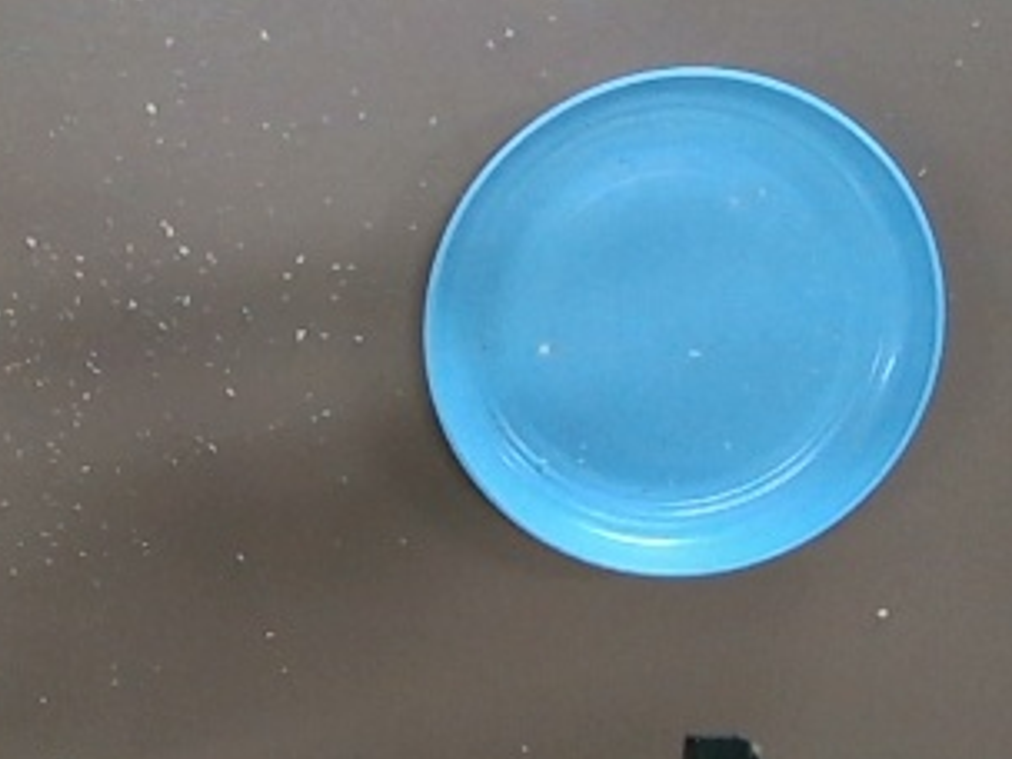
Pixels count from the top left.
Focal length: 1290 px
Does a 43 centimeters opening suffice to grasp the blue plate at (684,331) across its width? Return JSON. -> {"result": true}
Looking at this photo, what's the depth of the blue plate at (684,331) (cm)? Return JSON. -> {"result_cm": 50.7}
